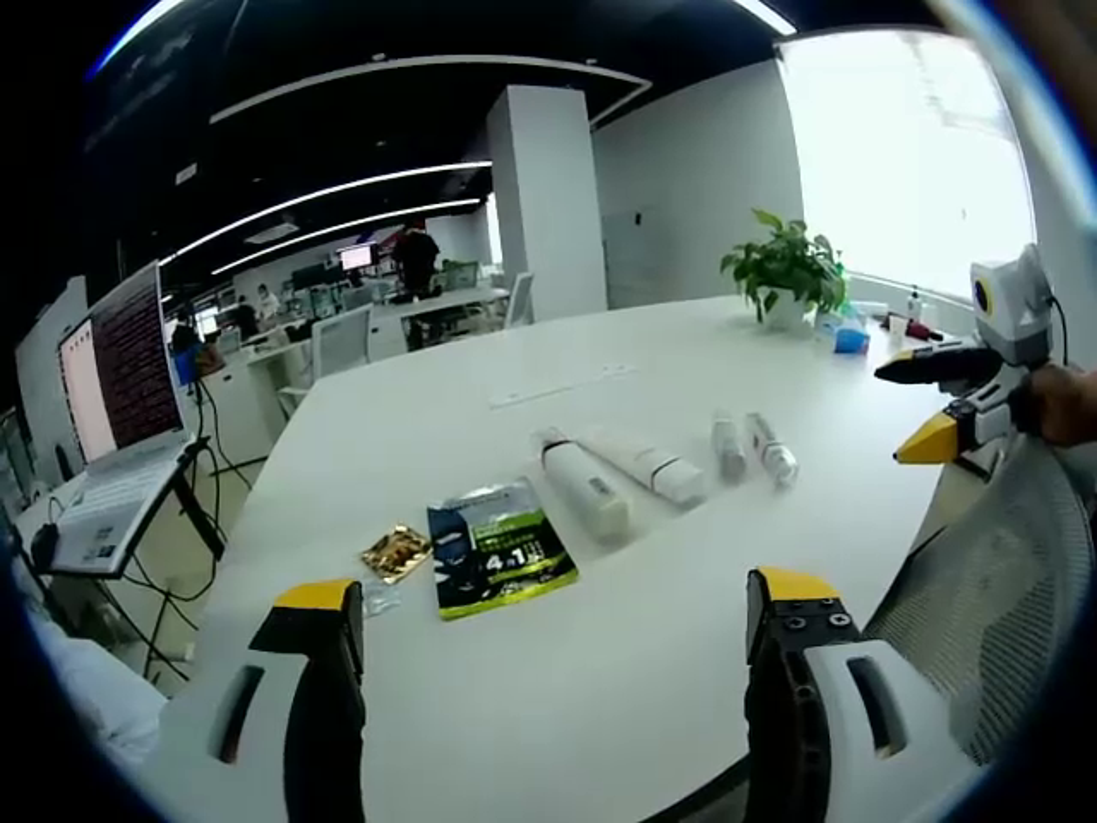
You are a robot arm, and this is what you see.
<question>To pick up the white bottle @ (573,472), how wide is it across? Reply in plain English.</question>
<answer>Maybe 44 millimeters.</answer>
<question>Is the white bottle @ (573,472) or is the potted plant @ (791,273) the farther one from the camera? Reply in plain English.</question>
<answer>Farther: the potted plant</answer>
